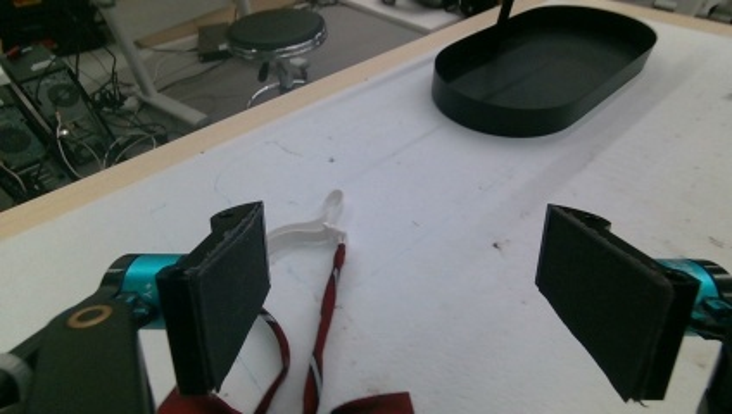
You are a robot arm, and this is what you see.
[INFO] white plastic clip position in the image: <308, 232>
